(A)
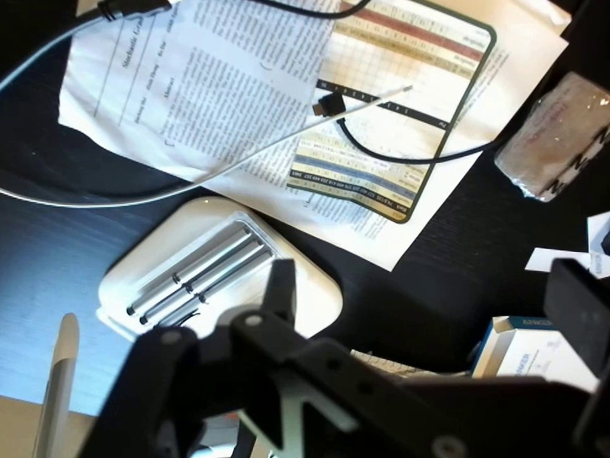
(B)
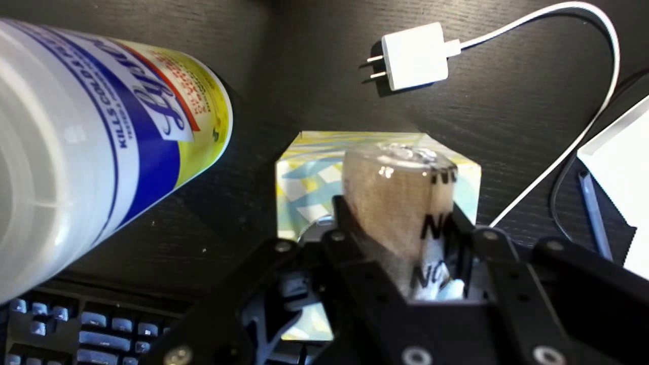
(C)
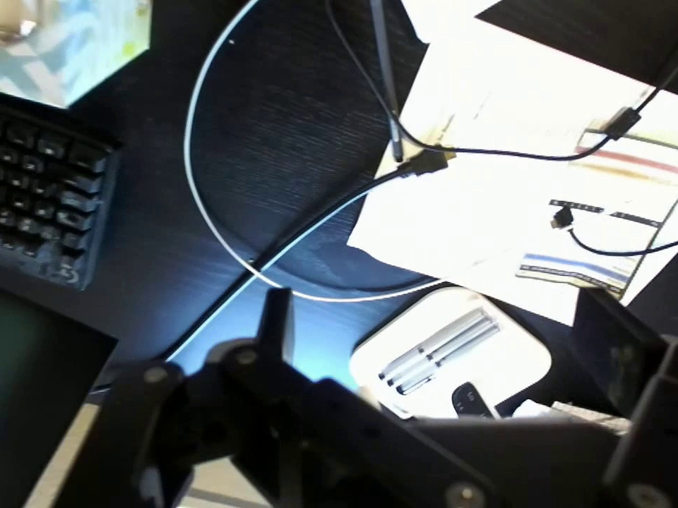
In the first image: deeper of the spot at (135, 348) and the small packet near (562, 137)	The small packet near (562, 137).
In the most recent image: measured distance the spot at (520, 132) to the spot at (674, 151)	12.3 cm.
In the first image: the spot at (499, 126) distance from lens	32.8 cm.
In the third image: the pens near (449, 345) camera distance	52.8 cm.
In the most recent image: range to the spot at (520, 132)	41.4 cm.
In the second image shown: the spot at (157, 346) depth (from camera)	8.0 cm.
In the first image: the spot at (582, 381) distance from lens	48.0 cm.
